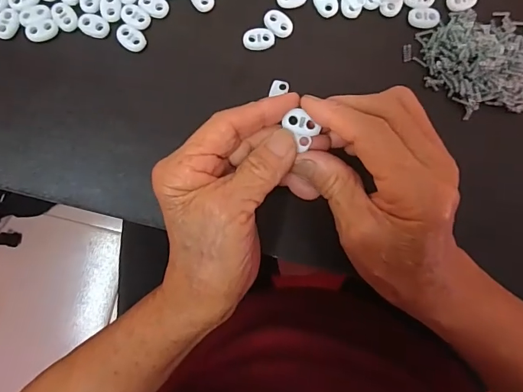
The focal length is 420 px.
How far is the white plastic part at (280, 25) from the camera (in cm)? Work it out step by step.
Opposite edges: (266, 12), (290, 34)
True size ≈ 2.4 cm
Apparent size = sqrt((290 - 266)^2 + (34 - 12)^2) = 33 px
Distance = focal length * true size / apparent size = 420 * 2.4 / 33 = 30.5 cm
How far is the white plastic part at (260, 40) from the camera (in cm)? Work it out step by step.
Opposite edges: (242, 39), (275, 39)
True size ≈ 2.4 cm
Apparent size = 275 - 242 = 33 px
Distance = focal length * true size / apparent size = 420 * 2.4 / 33 = 30.5 cm
